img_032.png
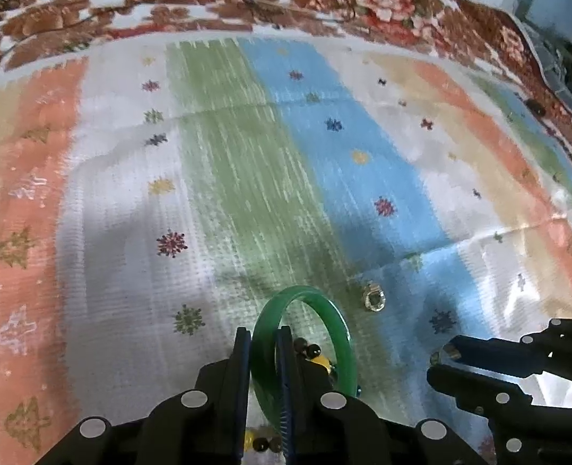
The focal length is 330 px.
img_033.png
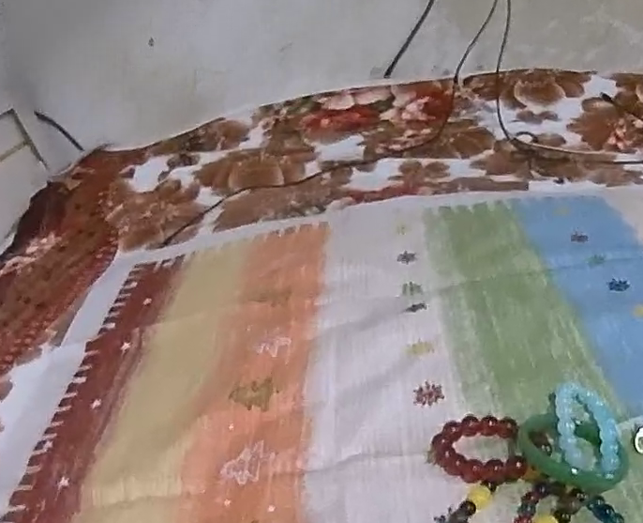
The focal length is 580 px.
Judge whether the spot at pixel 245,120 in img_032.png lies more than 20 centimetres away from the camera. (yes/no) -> Yes
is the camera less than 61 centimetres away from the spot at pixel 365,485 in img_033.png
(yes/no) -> Yes
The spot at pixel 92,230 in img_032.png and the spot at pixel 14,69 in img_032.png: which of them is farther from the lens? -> The spot at pixel 14,69 in img_032.png
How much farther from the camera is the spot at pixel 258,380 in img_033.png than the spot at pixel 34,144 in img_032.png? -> 20.2 centimetres
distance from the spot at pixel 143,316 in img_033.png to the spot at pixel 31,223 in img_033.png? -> 53.2 centimetres
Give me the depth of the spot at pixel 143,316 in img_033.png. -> 63.3 centimetres
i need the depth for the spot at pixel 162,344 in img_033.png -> 56.0 centimetres
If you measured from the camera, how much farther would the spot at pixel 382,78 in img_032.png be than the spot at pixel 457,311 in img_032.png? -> 21.1 centimetres
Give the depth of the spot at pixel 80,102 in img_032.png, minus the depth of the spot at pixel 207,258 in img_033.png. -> -41.1 centimetres
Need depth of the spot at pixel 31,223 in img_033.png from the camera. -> 100.2 centimetres
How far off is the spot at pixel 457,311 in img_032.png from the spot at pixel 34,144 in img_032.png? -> 44.6 centimetres
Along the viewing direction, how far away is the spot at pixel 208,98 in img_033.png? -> 117.2 centimetres
